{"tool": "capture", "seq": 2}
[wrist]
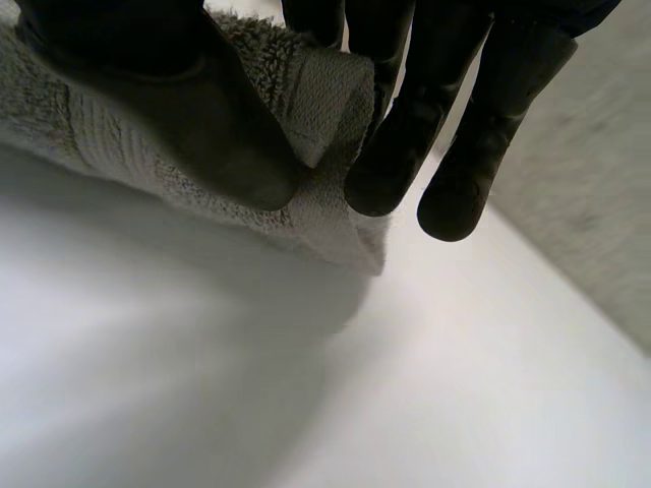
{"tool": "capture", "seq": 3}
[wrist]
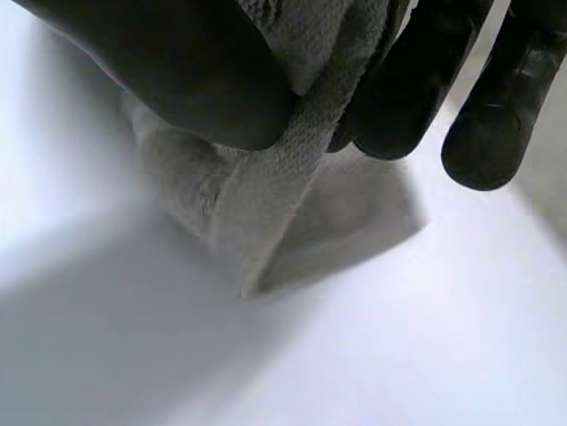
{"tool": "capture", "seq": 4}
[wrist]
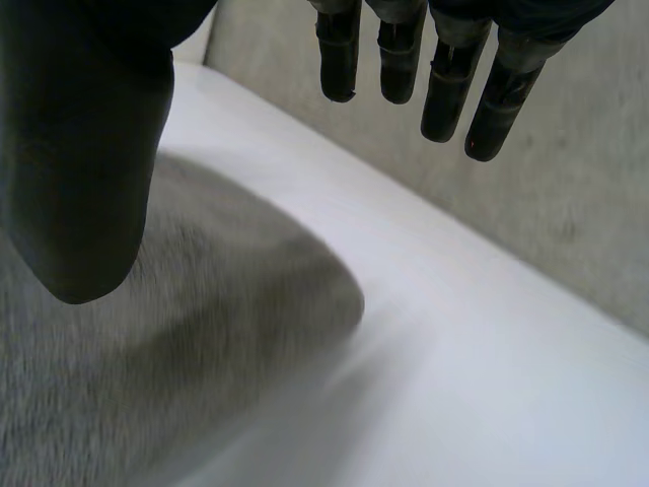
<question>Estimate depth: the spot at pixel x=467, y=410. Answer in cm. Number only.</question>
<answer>27.5</answer>
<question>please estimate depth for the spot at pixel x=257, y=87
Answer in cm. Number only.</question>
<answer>81.3</answer>
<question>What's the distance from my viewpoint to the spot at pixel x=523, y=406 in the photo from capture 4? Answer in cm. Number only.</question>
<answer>30.3</answer>
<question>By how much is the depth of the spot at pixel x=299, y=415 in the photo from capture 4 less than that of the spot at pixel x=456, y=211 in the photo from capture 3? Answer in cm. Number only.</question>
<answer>21.6</answer>
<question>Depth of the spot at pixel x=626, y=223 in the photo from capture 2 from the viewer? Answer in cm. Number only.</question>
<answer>50.3</answer>
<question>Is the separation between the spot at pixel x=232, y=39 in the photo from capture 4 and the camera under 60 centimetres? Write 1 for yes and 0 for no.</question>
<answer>0</answer>
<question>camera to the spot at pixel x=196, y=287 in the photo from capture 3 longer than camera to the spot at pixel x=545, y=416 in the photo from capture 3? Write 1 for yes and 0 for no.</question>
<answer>0</answer>
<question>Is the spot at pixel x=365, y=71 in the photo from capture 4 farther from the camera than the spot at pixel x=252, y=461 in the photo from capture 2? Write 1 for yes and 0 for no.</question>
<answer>1</answer>
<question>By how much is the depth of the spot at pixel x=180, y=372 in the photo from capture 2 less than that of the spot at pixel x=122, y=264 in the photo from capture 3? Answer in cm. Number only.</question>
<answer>5.8</answer>
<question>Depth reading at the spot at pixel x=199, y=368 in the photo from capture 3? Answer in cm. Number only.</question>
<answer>22.5</answer>
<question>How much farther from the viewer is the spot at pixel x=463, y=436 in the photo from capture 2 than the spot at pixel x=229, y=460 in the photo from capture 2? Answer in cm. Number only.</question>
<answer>7.7</answer>
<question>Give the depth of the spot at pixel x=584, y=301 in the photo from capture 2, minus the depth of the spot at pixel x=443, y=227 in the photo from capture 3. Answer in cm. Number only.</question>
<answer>11.4</answer>
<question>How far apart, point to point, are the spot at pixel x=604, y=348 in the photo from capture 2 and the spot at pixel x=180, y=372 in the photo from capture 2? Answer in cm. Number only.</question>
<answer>46.7</answer>
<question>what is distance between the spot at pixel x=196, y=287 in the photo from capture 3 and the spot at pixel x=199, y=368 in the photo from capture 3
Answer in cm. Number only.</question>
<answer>3.7</answer>
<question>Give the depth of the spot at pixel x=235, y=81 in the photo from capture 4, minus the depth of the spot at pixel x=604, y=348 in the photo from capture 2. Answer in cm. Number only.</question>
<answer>39.8</answer>
